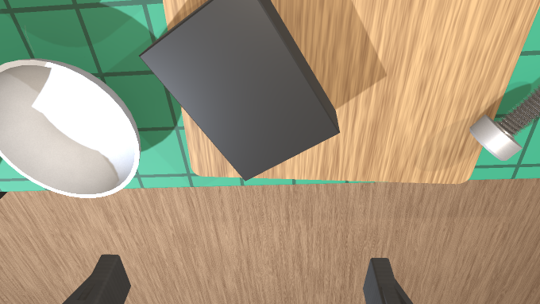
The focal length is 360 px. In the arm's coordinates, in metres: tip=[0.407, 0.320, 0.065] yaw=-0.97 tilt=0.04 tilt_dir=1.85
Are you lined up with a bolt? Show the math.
Bolt: pixel (503, 130)
Spot straight below the gripper: (268, 118)
Offset right in the picture ≈ 0.145 m
Offset up in the picture ≈ -0.010 m
Picture right, in the arm's axes = (cos(yaw), sin(yaw)) = (cos(-0.97), sin(-0.97)) = (0.565, -0.825)
Picture up, in the arm's axes = (-sin(yaw), cos(yaw)) = (0.825, 0.565)
Move = offset right × picture right + offset up × picture up = 0.145 × (0.565, -0.825) + (-0.010) × (0.825, 0.565) = (0.074, -0.125) m
New position = tip + move = (0.407, 0.320) + (0.074, -0.125) = (0.481, 0.195) m
Length of the move = √(0.074² + (-0.125)²) = 0.145 m
Lined up (within 0.02 m)? 0.145 ≥ 0.02, so no
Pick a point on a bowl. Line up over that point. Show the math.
Bowl: pixel (59, 127)
Spot straight below the gripper: (268, 118)
Offset right in the picture ≈ -0.150 m
Offset up in the picture ≈ -0.027 m
Picture right, in the arm's axes = (cos(yaw), sin(yaw)) = (cos(-0.97), sin(-0.97)) = (0.565, -0.825)
Picture up, in the arm's axes = (-sin(yaw), cos(yaw)) = (0.825, 0.565)
Move = offset right × picture right + offset up × picture up = -0.150 × (0.565, -0.825) + (-0.027) × (0.825, 0.565) = (-0.107, 0.108) m
New position = tip + move = (0.407, 0.320) + (-0.107, 0.108) = (0.300, 0.428) m
Length of the move = √((-0.107)² + 0.108²) = 0.152 m
Lined up before the move (within 0.02 m)? 0.152 ≥ 0.02, so no
